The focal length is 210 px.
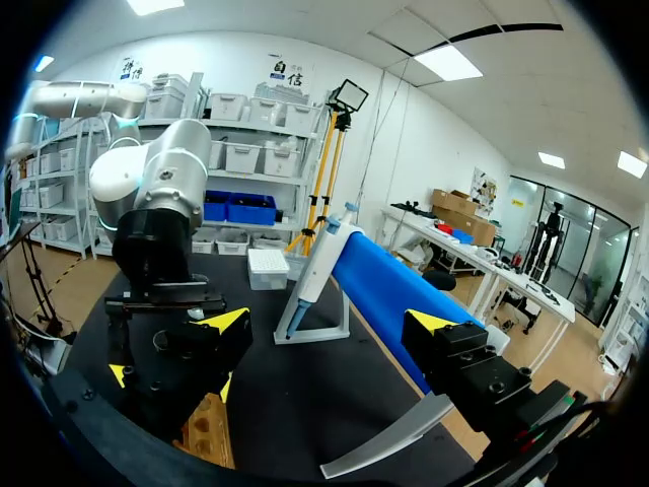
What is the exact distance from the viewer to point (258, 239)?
206.4cm

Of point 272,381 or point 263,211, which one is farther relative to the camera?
point 263,211

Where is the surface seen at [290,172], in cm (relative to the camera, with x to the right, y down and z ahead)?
(-32.1, -53.8, 171.4)

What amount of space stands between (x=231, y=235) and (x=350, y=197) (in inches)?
57.57

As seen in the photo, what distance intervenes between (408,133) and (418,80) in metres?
0.818

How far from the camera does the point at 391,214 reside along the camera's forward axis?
237.1cm

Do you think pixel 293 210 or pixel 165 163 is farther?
pixel 293 210

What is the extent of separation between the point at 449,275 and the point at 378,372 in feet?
4.164

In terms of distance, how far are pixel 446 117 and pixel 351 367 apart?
12.203ft

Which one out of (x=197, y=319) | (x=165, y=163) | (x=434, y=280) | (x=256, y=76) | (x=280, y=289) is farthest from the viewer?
(x=256, y=76)

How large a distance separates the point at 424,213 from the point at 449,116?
206.2 cm

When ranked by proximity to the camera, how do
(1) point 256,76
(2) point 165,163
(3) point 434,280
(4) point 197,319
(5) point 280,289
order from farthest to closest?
(1) point 256,76 > (3) point 434,280 > (5) point 280,289 > (4) point 197,319 > (2) point 165,163

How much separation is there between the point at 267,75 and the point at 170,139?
2256 millimetres

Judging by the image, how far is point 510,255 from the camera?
392.5 centimetres

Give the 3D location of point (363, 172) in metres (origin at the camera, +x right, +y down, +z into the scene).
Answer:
(0.428, -0.799, 2.548)

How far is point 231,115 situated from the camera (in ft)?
4.570

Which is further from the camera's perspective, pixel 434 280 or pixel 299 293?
pixel 434 280

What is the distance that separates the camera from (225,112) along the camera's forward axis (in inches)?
53.59

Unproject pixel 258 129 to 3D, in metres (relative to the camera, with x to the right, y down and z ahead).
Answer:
(-0.568, -0.867, 1.496)

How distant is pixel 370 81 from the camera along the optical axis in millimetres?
2132

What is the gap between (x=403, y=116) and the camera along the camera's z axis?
97.03 inches

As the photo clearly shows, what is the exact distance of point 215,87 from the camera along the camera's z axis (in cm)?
160.2

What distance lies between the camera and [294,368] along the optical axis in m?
0.336
